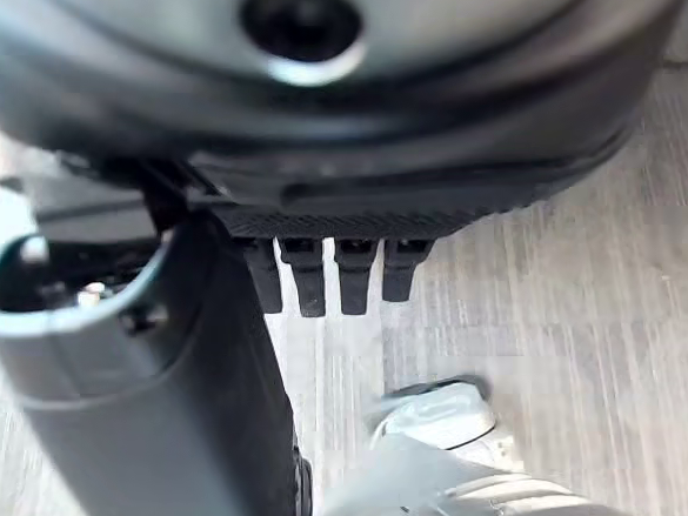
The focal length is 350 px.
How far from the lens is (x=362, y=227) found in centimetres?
8.0

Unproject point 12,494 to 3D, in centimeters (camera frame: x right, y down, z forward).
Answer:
(-57.5, 41.0, 58.4)

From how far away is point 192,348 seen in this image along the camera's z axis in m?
0.054

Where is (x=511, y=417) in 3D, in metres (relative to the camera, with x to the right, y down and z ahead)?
(0.254, 0.244, 0.532)

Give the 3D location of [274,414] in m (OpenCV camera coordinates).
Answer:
(-0.016, 0.035, 0.078)

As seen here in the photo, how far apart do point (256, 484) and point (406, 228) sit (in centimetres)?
6.3

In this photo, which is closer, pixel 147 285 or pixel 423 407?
pixel 147 285

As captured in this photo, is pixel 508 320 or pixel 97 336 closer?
pixel 97 336

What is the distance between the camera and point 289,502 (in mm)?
86

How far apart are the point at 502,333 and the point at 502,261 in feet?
0.383

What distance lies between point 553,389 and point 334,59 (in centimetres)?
63.0

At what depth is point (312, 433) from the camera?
0.567 m

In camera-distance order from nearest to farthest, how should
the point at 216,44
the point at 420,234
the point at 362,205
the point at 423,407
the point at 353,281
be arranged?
the point at 216,44 < the point at 362,205 < the point at 420,234 < the point at 353,281 < the point at 423,407

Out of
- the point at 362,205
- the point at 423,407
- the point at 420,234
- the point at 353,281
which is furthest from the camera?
the point at 423,407

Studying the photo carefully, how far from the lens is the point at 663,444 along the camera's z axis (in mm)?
506

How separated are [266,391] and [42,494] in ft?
2.622

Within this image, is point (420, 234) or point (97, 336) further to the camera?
point (420, 234)

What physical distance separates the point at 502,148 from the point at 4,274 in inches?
2.94

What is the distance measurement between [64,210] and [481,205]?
0.068 metres

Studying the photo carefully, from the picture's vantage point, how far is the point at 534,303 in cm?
56.8

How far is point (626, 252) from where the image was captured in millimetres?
573

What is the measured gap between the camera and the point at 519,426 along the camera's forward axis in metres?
0.529

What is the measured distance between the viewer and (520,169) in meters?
0.061
